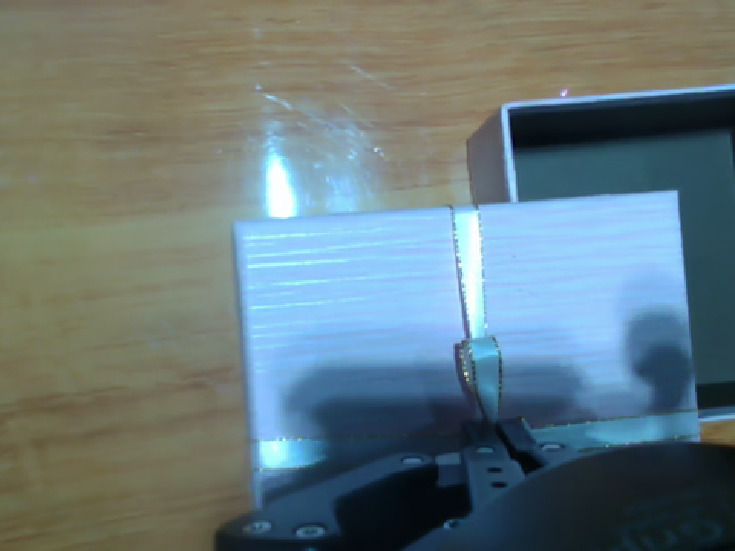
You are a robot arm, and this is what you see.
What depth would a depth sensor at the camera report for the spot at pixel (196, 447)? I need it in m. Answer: The spot at pixel (196, 447) sits about 0.352 m away.
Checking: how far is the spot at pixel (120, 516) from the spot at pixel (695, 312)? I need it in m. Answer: 0.316 m
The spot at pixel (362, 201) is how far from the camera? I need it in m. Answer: About 0.360 m from the camera.
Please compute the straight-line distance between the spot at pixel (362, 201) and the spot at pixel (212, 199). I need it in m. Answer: I'd say 0.077 m.
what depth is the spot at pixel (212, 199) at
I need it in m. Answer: It's 0.354 m away.
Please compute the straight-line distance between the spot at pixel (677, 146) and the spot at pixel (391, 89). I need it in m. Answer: I'd say 0.156 m.
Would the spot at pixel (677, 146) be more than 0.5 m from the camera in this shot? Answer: no
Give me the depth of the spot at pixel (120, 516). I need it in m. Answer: Maybe 0.350 m.
